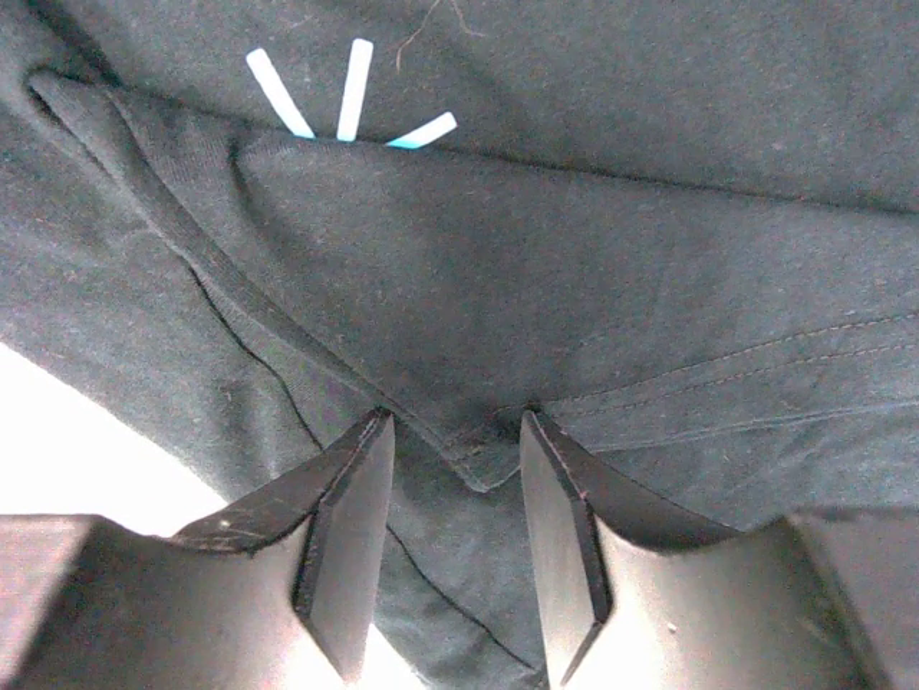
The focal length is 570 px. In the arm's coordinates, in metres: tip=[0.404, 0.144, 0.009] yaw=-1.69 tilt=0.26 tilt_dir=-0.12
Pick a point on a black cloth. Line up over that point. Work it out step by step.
Black cloth: at (603, 259)
Where the gripper would land: (454, 421)
Error right in the image ≈ 0.033 m
Error up in the image ≈ 0.047 m
Image right, in the arm's axes = (cos(yaw), sin(yaw)) = (cos(-1.69), sin(-1.69)) = (-0.119, -0.993)
Image up, in the arm's axes = (-sin(yaw), cos(yaw)) = (0.993, -0.119)
Move = error right × image right + error up × image up = 0.033 × (-0.119, -0.993) + 0.047 × (0.993, -0.119) = (0.043, -0.038) m
Target = tip + move = (0.404, 0.144) + (0.043, -0.038) = (0.447, 0.106) m
Distance to move = √(0.043² + (-0.038)²) = 0.057 m
Lined up already (within 0.02 m)? 0.057 ≥ 0.02, so no
